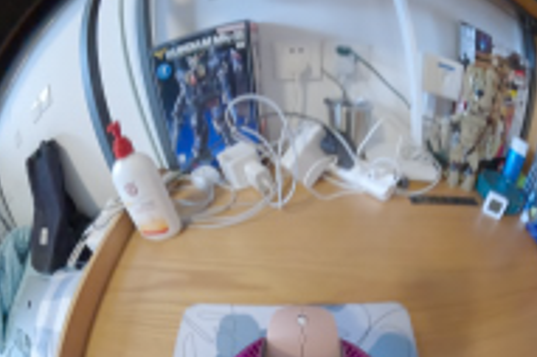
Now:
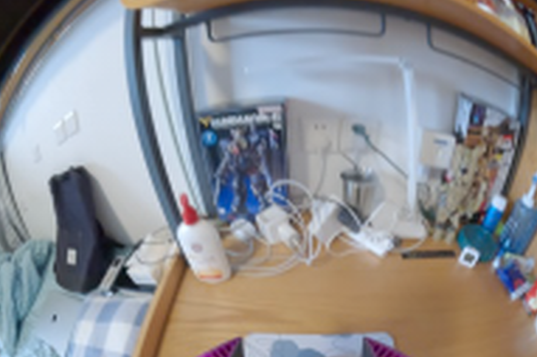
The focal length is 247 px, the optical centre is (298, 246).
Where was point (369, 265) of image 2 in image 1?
[367, 211]
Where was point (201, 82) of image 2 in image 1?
[162, 24]
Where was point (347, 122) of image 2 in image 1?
[329, 44]
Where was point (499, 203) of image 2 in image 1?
[519, 147]
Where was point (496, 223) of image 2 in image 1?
[517, 173]
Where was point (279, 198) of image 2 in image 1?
[250, 133]
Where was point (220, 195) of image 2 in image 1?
[179, 138]
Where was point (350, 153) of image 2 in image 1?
[335, 79]
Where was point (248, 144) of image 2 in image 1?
[207, 70]
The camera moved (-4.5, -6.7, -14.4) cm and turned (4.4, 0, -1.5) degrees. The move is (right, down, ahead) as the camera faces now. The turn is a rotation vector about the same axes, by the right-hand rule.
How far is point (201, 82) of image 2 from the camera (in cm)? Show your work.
Match in image 1: (162, 24)
Lens distortion: too large to triangulate
Depth ≈ 45.2 cm
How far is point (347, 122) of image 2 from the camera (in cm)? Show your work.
Match in image 1: (329, 44)
Lens distortion: too large to triangulate
Depth ≈ 51.8 cm
